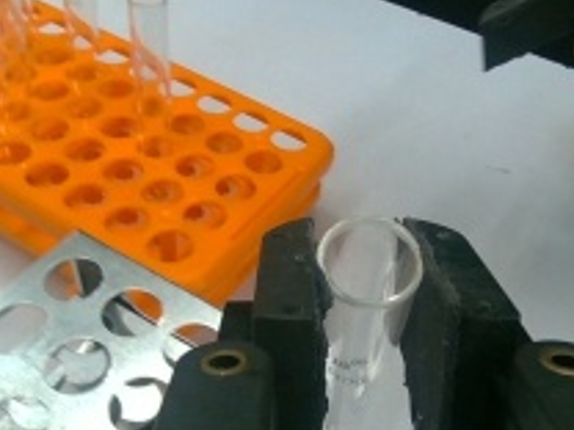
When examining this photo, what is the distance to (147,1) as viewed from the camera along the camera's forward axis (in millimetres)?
237

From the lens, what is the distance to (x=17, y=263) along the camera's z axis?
0.933 feet

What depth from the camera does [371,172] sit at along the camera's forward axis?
1.177 feet

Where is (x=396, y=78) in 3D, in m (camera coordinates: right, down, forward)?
(0.078, -0.097, 0.434)

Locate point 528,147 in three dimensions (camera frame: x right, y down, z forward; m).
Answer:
(0.157, -0.044, 0.391)

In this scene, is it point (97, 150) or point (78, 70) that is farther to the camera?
point (78, 70)

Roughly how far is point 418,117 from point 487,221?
9.9 cm

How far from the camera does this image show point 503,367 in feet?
0.254

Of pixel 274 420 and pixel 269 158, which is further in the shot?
pixel 269 158

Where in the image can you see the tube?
(362,293)

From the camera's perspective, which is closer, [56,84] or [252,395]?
[252,395]

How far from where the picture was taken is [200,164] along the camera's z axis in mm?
280

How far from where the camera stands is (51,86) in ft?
1.013

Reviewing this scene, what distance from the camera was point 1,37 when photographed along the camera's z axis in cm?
25.6

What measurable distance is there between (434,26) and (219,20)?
0.172 m

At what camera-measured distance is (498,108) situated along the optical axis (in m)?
0.420

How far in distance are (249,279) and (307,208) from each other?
0.169ft
